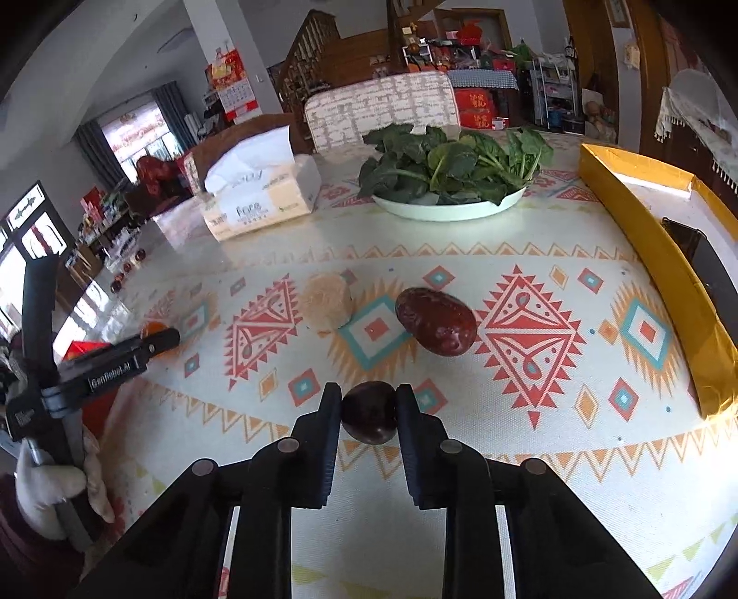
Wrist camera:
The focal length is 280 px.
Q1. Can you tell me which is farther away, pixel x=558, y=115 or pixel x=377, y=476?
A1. pixel x=558, y=115

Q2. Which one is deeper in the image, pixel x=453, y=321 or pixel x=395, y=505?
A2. pixel x=453, y=321

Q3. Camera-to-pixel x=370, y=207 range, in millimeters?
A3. 280

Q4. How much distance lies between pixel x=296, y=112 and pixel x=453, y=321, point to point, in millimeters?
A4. 3446

